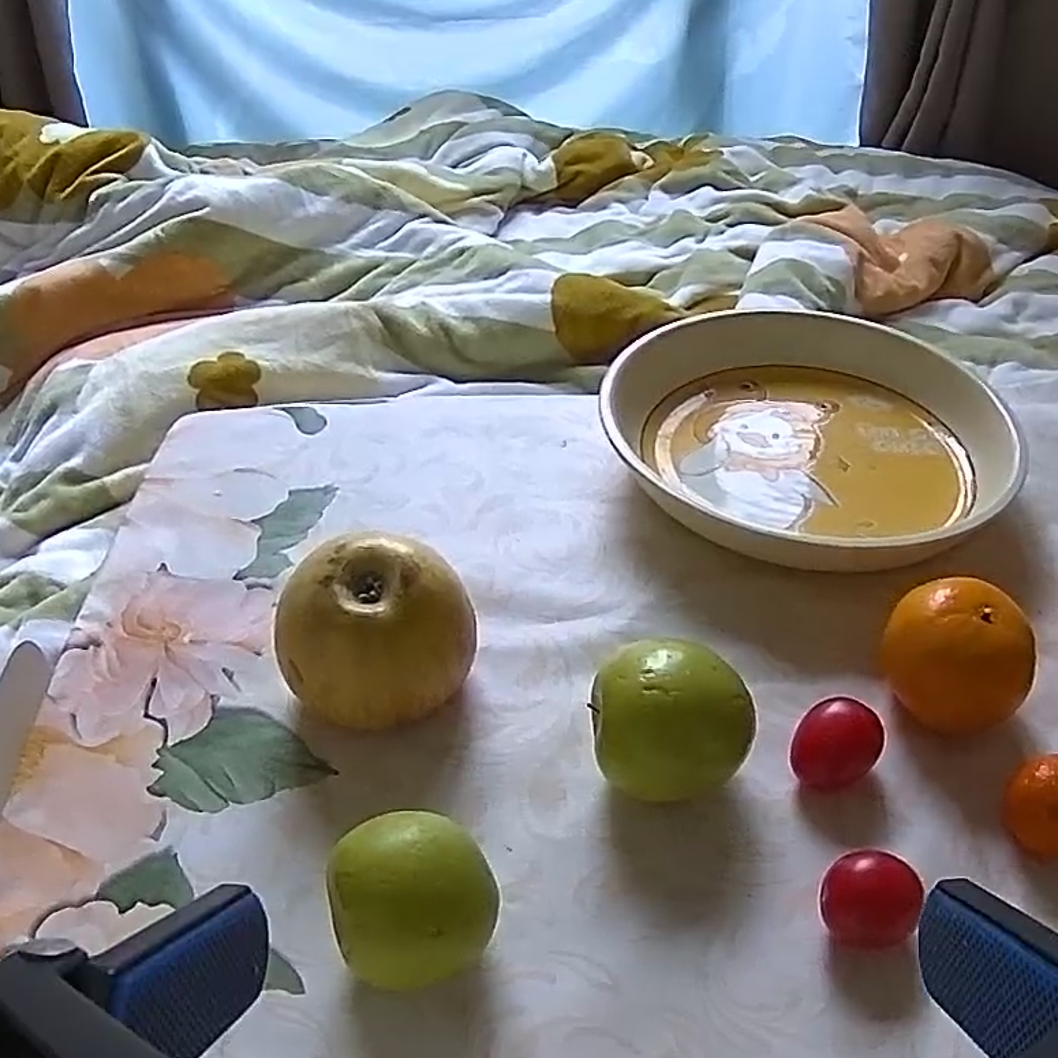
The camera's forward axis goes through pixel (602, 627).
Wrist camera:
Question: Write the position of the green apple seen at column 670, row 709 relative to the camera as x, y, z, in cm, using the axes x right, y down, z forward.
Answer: (2.4, 1.5, 30.7)

